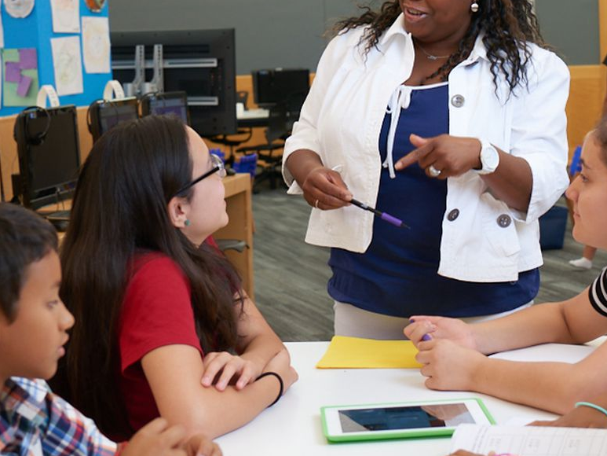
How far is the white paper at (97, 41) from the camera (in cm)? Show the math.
Endpoints: (96, 16), (95, 74)
Real span: about 30.7 cm
Apparent span = sqrt((96 - 95)^2 + (74 - 16)^2) = 58 px
Focal length: about 1010 px
Depth = focal length * real span / apparent span = 1010 * 30.7 / 58 = 534.6 cm
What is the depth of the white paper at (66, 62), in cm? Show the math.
Endpoints: (64, 36), (70, 95)
Real span: about 30.3 cm
Apparent span = sqrt((70 - 64)^2 + (95 - 36)^2) = 59 px
Depth = focal length * real span / apparent span = 1010 * 30.3 / 59 = 518.7 cm
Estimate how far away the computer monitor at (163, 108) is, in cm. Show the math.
Endpoints: (139, 106), (187, 106)
Real span: about 20.3 cm
Apparent span = 187 - 139 = 48 px
Depth = focal length * real span / apparent span = 1010 * 20.3 / 48 = 427.1 cm
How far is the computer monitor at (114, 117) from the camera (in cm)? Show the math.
Endpoints: (87, 127), (137, 99)
Real span: about 22.1 cm
Apparent span = sqrt((137 - 87)^2 + (127 - 99)^2) = 57 px
Depth = focal length * real span / apparent span = 1010 * 22.1 / 57 = 391.6 cm
